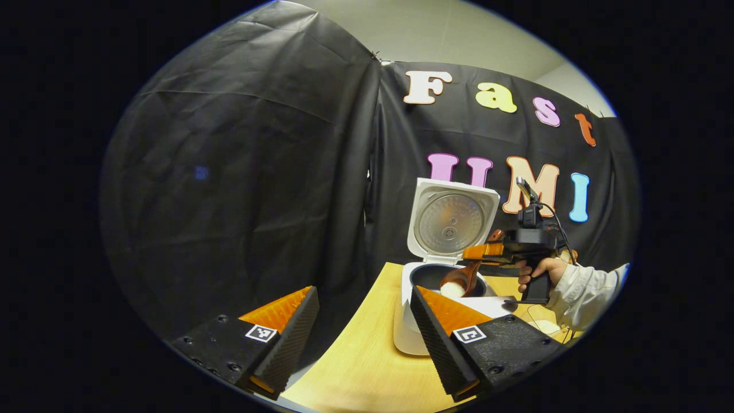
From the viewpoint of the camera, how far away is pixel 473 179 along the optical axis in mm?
789

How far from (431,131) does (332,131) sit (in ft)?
1.804

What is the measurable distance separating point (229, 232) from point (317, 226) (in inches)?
12.56

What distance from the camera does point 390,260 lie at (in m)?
0.914

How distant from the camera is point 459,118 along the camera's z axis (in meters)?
0.774

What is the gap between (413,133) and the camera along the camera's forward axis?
890 mm

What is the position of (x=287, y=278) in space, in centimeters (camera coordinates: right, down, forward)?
(-24.8, 25.1, 50.6)

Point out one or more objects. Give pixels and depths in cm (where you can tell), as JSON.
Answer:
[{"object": "desk", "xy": [355, 367]}, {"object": "rice cooker", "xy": [410, 327], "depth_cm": 25.5}, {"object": "wooden spoon", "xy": [459, 281], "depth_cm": 30.9}]

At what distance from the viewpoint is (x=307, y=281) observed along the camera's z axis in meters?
0.584

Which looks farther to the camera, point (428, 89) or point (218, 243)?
point (428, 89)

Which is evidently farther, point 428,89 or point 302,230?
point 428,89

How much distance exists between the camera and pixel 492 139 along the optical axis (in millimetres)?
710

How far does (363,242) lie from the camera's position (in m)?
0.937

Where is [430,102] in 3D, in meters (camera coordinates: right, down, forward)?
(0.363, -0.675, 0.826)

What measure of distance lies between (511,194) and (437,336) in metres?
0.935

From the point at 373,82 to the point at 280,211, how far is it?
932 mm

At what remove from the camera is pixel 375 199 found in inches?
35.25

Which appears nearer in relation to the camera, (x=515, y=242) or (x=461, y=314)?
(x=461, y=314)
